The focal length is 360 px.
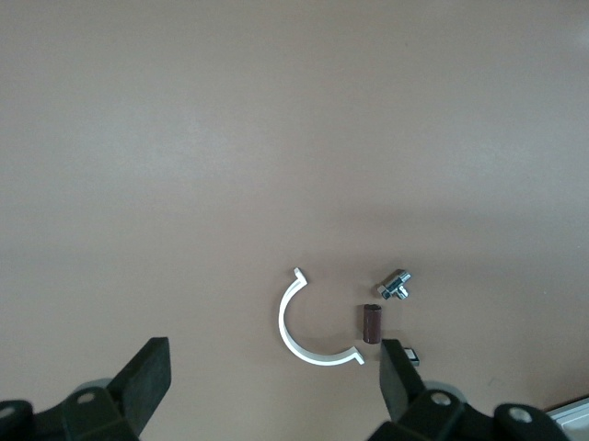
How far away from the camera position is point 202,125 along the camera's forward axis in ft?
1.88

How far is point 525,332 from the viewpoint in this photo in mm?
632

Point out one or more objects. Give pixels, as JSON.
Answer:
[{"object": "white half ring", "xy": [289, 337]}]

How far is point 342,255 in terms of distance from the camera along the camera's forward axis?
1.993 feet

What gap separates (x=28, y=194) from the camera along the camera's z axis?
0.58 m

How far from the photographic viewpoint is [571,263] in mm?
616

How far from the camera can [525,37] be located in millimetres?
564

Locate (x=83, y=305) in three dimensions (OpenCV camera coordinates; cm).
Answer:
(-37.0, 14.0, 61.2)

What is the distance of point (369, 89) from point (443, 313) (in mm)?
403

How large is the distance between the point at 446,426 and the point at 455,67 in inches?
23.79

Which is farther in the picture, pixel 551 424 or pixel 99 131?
pixel 99 131

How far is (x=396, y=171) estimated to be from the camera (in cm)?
59.0

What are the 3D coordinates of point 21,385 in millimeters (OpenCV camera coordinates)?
(-489, 286, 629)

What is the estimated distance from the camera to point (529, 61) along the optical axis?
56.9 cm

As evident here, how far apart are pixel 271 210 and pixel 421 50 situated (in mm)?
352

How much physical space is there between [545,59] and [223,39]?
51.6 cm

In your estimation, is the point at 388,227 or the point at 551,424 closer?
the point at 551,424
